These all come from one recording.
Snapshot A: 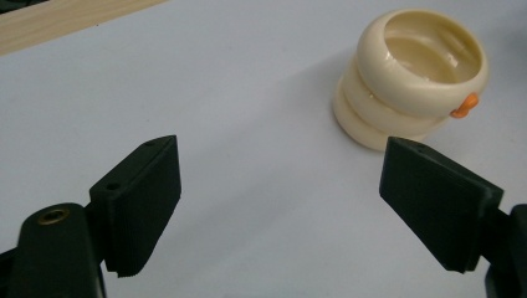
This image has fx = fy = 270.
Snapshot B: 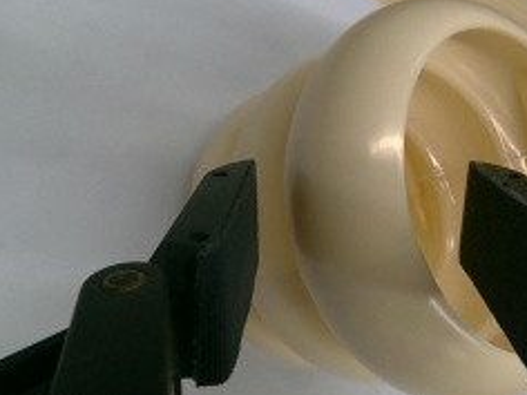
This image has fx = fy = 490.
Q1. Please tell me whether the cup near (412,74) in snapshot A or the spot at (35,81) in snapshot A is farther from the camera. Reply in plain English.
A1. The farther one is the spot at (35,81) in snapshot A.

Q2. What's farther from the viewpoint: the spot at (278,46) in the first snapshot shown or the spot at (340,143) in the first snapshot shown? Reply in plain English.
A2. The spot at (278,46) in the first snapshot shown.

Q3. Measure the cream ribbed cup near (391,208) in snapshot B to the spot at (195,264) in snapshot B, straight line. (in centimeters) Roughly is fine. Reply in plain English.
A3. ~3 centimetres

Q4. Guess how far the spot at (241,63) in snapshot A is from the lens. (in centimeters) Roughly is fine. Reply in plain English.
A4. Roughly 31 centimetres from the viewpoint.

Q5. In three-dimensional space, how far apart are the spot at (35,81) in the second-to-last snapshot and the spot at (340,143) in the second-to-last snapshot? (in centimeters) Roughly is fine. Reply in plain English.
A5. My estimate is 32 centimetres.

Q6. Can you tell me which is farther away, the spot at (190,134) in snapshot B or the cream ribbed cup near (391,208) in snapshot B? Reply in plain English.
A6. Probably the spot at (190,134) in snapshot B.

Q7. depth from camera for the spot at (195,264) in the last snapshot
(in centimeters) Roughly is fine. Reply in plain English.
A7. 7 centimetres or so.

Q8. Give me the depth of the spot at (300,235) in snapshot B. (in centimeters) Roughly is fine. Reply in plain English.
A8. Around 9 centimetres.

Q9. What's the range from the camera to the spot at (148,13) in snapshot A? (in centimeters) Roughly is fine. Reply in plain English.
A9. I'd say 33 centimetres.

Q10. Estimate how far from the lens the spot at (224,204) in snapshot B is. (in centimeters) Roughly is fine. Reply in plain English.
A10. Approximately 9 centimetres.

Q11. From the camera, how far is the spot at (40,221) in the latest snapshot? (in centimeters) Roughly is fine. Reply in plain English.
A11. The camera is 15 centimetres from the spot at (40,221) in the latest snapshot.

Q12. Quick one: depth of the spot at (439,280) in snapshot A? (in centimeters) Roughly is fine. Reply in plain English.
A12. Approximately 23 centimetres.

